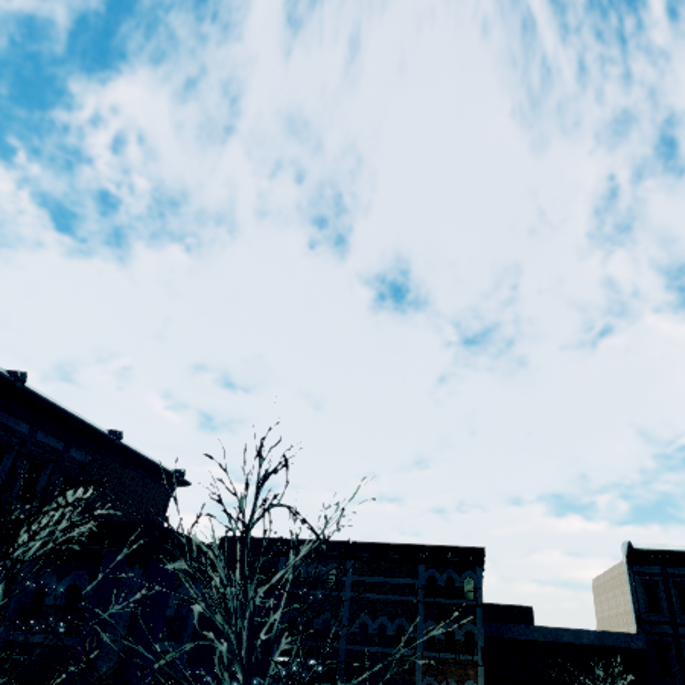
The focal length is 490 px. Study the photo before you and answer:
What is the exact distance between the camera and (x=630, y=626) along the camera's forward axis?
27468 millimetres

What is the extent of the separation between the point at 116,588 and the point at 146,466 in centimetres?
1178

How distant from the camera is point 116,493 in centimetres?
2102

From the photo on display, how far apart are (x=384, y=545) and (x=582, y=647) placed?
1148 cm

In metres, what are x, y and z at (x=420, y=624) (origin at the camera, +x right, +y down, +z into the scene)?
(4.04, 14.62, 23.60)

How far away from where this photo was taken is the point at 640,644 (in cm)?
2257

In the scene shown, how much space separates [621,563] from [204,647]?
27912mm

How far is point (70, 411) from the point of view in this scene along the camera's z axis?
60.1ft

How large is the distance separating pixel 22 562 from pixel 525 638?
2474 centimetres

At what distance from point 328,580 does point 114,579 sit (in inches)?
690

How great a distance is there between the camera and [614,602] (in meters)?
31.0

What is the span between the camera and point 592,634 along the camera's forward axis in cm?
2333

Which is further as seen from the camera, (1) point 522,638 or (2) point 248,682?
(1) point 522,638

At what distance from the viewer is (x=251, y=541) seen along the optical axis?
28.4 meters

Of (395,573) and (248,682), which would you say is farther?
(395,573)

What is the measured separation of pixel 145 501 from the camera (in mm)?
22731

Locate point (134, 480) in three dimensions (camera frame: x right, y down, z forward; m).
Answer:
(-9.30, 6.38, 22.16)

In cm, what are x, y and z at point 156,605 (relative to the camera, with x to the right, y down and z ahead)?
(-436, 625, 1127)

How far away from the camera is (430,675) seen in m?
22.4

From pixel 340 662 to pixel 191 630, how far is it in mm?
13019
